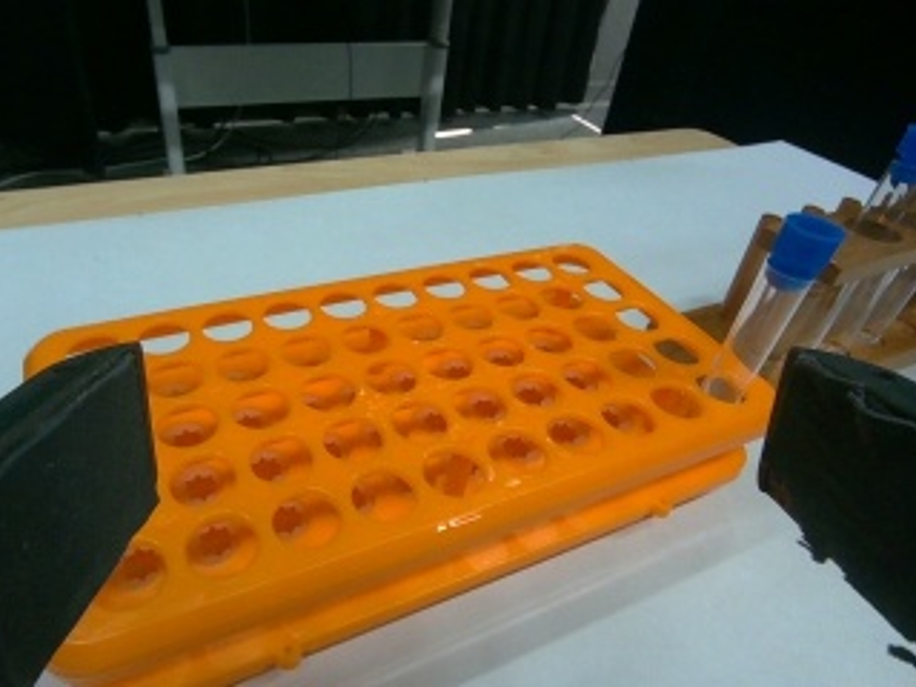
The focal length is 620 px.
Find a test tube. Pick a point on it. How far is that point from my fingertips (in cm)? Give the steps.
Where the fingertips would meet: pixel (451, 386), depth ≈ 11.4 cm
Test tube: pixel (808, 239), depth ≈ 17.6 cm
Forward = object depth - fingertip depth = 17.6 - 11.4 = 6.2 cm
Right of the fingertips ≈ 10.7 cm
Down from the fingertips ≈ -3.8 cm
Total distance = √(forward² + right² + down²) = √(6.2² + 10.7² + (-3.8)²) = 12.9 cm
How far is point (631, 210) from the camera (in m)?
0.46
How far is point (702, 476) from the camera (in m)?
0.22
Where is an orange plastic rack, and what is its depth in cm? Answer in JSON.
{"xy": [430, 422], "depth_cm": 20.5}
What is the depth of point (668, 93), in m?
1.38
